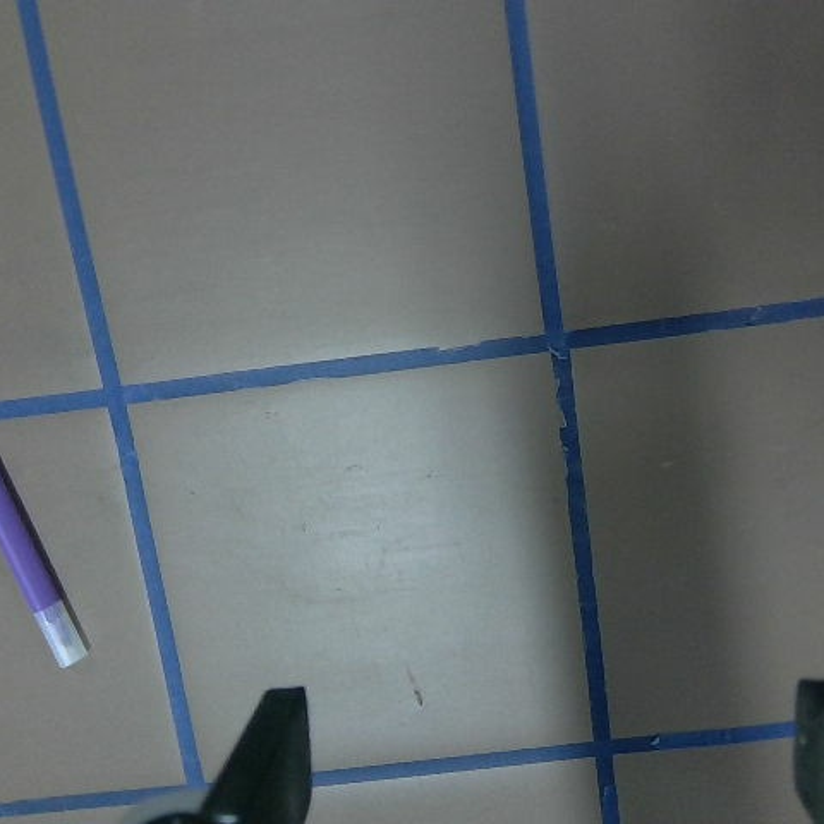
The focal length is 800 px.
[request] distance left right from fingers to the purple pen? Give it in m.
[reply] Left: 0.261m.
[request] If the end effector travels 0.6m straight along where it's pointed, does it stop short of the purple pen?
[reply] No.
